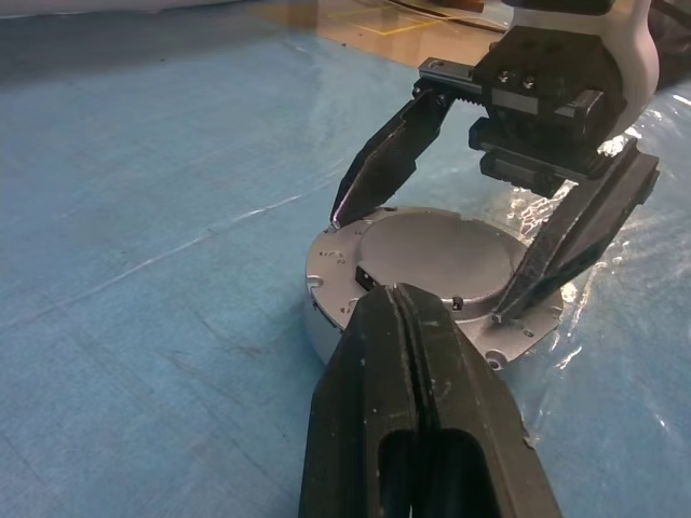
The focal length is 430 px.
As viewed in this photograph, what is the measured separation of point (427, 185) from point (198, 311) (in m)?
0.177

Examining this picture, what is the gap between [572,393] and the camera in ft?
0.549

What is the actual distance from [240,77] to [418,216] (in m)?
0.328

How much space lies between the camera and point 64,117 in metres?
0.317

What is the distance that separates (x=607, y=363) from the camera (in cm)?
18.1

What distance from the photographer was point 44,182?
0.247 m

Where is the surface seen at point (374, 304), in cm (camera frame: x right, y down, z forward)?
(0.5, 0.8, 8.4)

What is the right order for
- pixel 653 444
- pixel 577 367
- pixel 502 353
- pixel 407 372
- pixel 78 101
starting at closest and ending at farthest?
pixel 407 372
pixel 502 353
pixel 653 444
pixel 577 367
pixel 78 101

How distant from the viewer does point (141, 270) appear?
0.198m

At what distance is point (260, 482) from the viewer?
13.1 cm

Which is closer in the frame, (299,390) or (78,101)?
(299,390)

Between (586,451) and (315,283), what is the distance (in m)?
0.113

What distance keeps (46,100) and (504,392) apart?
0.409 m

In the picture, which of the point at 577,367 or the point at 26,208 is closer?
the point at 577,367

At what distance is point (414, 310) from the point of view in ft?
0.267

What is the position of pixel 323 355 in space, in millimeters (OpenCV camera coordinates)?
(-8, 32, 155)

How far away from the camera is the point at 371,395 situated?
0.062 m

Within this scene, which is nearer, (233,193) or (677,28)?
(677,28)

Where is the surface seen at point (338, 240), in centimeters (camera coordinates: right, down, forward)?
(-0.3, -1.1, 17.2)

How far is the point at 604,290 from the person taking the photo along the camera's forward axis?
0.720 feet

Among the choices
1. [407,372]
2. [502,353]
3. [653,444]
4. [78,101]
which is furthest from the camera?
[78,101]

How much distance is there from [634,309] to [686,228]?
0.115 meters

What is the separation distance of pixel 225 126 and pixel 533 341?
0.935ft
